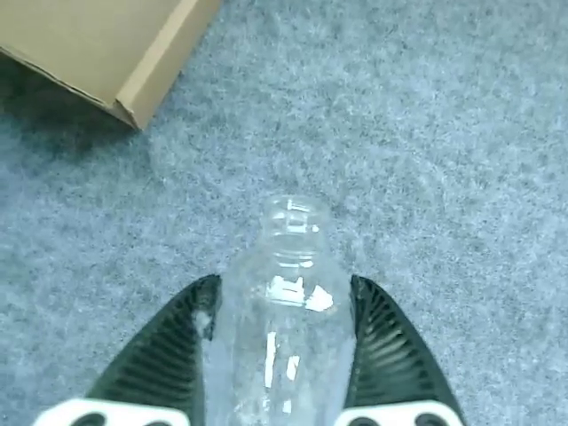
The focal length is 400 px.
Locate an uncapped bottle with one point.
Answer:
(284, 355)

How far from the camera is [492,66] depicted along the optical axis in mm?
220

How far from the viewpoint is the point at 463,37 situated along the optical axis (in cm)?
21.7

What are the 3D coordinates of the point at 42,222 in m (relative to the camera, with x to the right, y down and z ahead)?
(-0.110, 0.004, 0.175)

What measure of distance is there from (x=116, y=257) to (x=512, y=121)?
216mm

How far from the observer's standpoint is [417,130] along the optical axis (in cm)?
21.0

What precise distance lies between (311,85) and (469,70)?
88 millimetres

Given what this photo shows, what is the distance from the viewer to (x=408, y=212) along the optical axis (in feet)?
0.681

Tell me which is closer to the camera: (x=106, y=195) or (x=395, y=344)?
(x=395, y=344)

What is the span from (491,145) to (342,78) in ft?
0.295

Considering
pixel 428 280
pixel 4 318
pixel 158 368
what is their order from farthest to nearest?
pixel 428 280
pixel 4 318
pixel 158 368

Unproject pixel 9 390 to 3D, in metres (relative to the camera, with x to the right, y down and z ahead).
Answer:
(-0.123, 0.076, 0.170)

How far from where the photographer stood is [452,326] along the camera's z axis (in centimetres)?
21.1

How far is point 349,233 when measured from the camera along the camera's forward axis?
0.201m

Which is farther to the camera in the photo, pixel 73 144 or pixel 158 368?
pixel 73 144

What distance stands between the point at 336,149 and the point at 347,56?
48 mm

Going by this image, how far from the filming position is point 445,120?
0.213 metres

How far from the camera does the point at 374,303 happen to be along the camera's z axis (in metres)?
0.110
